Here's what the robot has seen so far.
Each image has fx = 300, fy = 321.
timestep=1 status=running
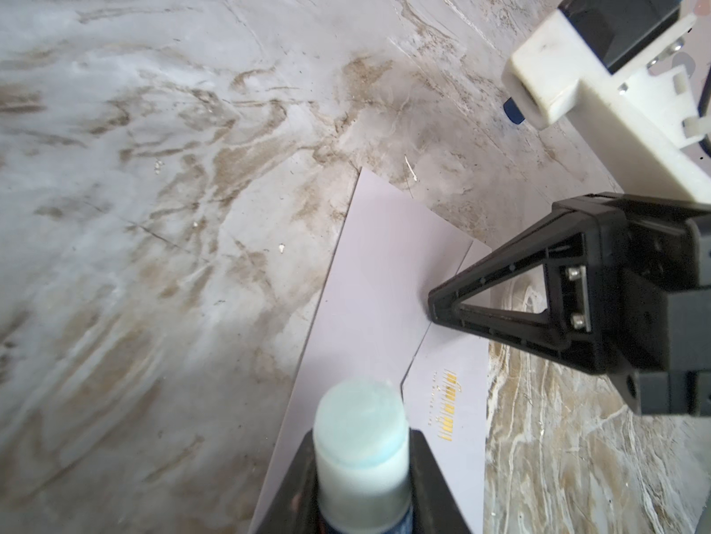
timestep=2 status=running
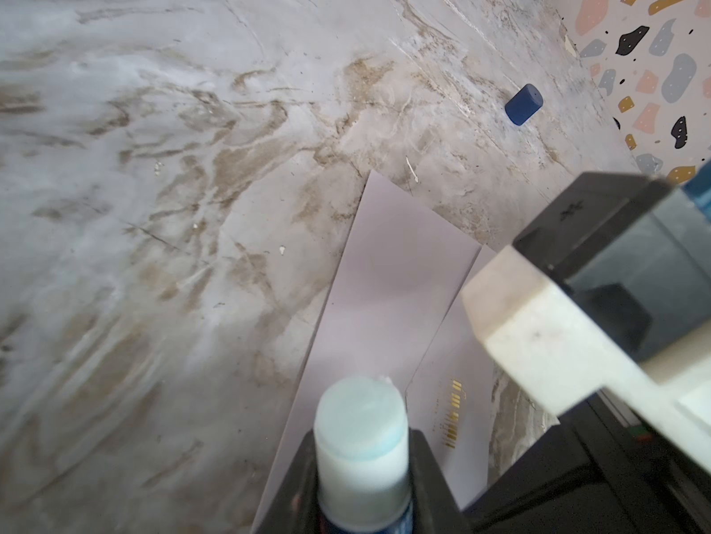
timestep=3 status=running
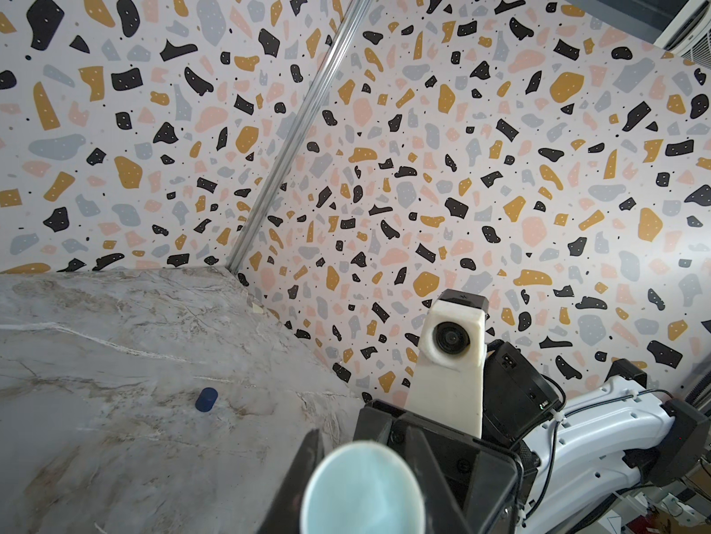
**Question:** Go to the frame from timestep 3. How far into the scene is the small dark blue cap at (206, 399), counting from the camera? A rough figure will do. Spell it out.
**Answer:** four hundred sixty-four millimetres

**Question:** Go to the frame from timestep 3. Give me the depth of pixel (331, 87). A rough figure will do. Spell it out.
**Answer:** seven hundred ninety-eight millimetres

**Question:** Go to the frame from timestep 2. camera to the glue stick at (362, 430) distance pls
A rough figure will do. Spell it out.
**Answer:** sixty-six millimetres

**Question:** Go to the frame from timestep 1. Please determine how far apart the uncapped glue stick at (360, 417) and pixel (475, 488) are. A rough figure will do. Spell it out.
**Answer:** one hundred twenty-one millimetres

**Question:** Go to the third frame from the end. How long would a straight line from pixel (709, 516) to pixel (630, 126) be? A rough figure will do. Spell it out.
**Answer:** three hundred forty-one millimetres

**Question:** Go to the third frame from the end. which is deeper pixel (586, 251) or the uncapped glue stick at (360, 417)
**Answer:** pixel (586, 251)

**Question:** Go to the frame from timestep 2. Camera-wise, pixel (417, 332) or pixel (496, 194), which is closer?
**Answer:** pixel (417, 332)

